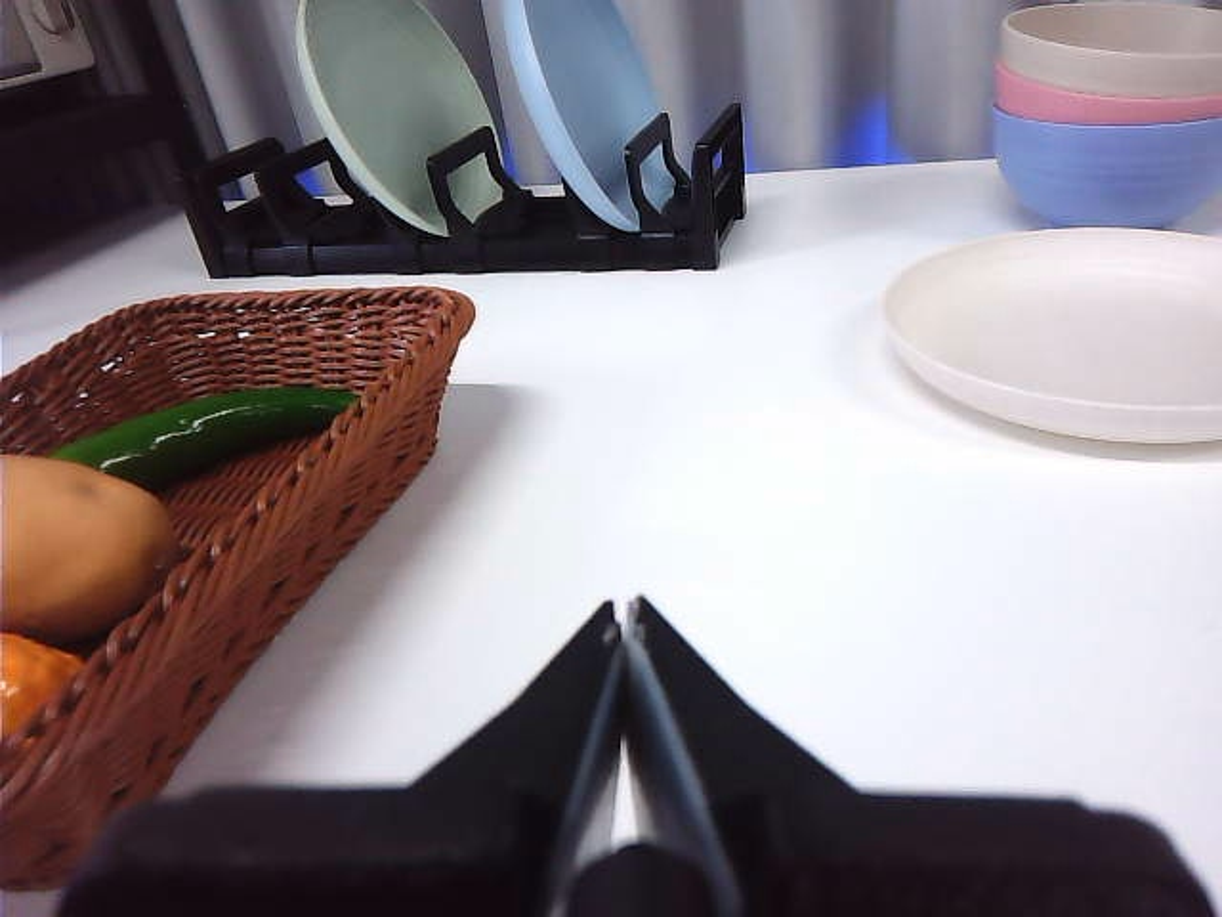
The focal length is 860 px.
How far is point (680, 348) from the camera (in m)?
0.470
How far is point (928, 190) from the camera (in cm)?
64.9
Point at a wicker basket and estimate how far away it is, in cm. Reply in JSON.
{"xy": [270, 520], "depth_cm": 25.3}
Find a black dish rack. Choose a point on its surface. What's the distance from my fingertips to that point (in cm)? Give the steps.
Where the fingertips would meet: pixel (633, 662), depth ≈ 12.3 cm
Black dish rack: pixel (287, 230), depth ≈ 65.2 cm
Forward = object depth - fingertip depth = 65.2 - 12.3 = 52.9 cm
Right of the fingertips ≈ -25.7 cm
Down from the fingertips ≈ -20.0 cm
Total distance = sqrt(forward^2 + right^2 + down^2) = sqrt(52.9^2 + (-25.7)^2 + (-20.0)^2) = 62.1 cm
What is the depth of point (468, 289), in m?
0.589
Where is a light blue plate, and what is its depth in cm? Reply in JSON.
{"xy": [579, 67], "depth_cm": 59.6}
